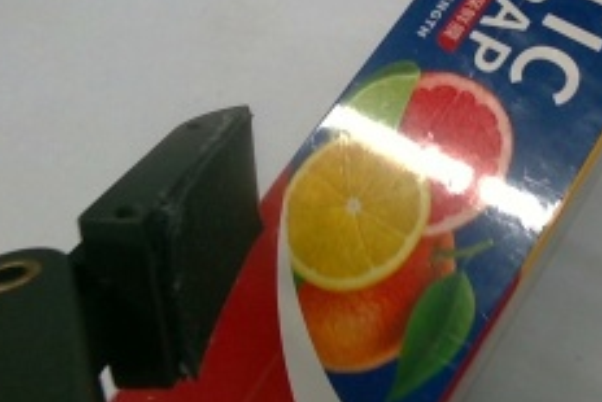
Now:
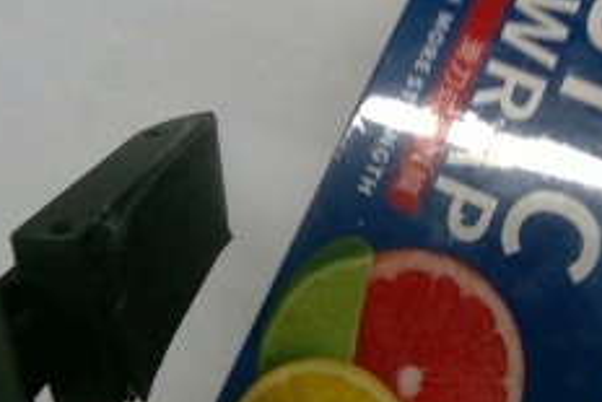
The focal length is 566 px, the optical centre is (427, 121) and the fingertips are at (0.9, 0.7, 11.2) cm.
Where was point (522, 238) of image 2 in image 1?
[524, 73]
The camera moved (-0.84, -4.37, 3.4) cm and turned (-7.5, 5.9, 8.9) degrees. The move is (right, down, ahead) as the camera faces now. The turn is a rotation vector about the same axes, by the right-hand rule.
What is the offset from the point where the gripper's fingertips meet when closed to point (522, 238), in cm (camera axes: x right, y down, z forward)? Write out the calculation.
Same point in image 1: (524, 73)
Lens distortion: small
With the camera's turn undone = (524, 73) rotated by (7.5, -5.9, -8.9) degrees = (452, -12)
Disparity in y = -12 - 238 = -250 px
Pixels from centre = -12 - 121 = -133 px
Depth = (focal length * move down - pixels from centre * move ahead) / disparity = (566 * (-4.37) - (-133) * 3.4) / (-250) = (-2473.42 - (-452.2)) / (-250) = -2021.22 / (-250) = 8.1 cm
Right of the camera = (x - centre x) * depth / focal length = (522 - 427) * 8.1 / 566 = 1.4 cm
Down from the camera = (y - centre y) * depth / focal length = (238 - 121) * 8.1 / 566 = 1.7 cm
Offset = (right, down, depth) - fingertips = (1.4, 1.7, 8.1) - (0.9, 0.7, 11.2) = (0.5, 1.0, -3.1) cm
Between the fingers? maybe
